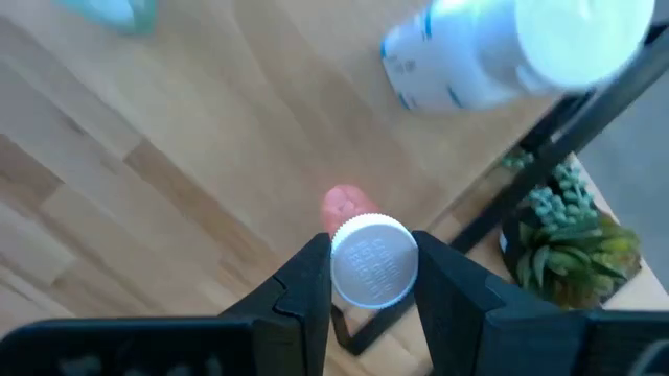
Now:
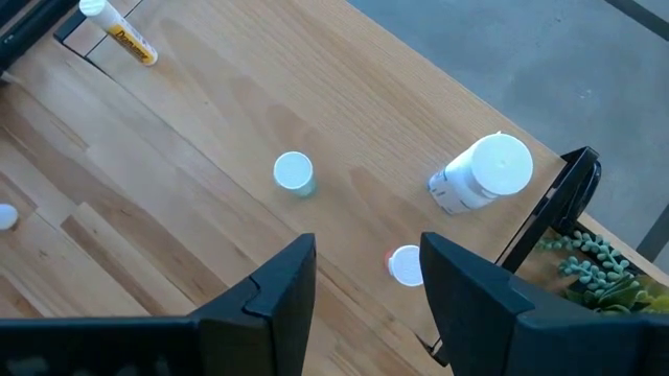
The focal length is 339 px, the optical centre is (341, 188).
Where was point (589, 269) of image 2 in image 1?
[548, 200]
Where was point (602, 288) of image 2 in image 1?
[557, 223]
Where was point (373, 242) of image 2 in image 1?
[266, 143]
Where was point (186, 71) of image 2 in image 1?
out of view
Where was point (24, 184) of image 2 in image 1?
out of view
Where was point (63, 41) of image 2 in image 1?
out of view
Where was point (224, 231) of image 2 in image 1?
[36, 82]
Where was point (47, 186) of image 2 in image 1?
out of view
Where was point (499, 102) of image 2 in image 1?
out of view
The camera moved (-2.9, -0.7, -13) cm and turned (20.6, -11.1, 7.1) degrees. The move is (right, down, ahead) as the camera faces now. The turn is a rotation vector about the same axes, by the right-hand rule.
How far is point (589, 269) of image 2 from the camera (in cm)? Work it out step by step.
Match in image 1: (548, 200)
Lens distortion: small
Corrected for the turn = (548, 200) rotated by (-20.6, 11.1, -7.1) degrees = (682, 304)
Disparity in x = 682 − 589 = 93 px
Pixels from centre = 682 − 341 = 341 px
Depth = (focal length × move right − pixels from centre × move ahead) / disparity = (339 × (-2.9) − 341 × (-13)) / 93 = (-983.1 − (-4433)) / 93 = 3449.9 / 93 = 37.1 cm
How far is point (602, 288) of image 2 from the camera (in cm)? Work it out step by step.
Match in image 1: (557, 223)
Lens distortion: small
Corrected for the turn = (557, 223) rotated by (-20.6, 11.1, -7.1) degrees = (708, 334)
Disparity in x = 708 − 602 = 106 px
Pixels from centre = 708 − 341 = 367 px
Depth = (focal length × move right − pixels from centre × move ahead) / disparity = (339 × (-2.9) − 367 × (-13)) / 106 = (-983.1 − (-4771)) / 106 = 3787.9 / 106 = 35.7 cm
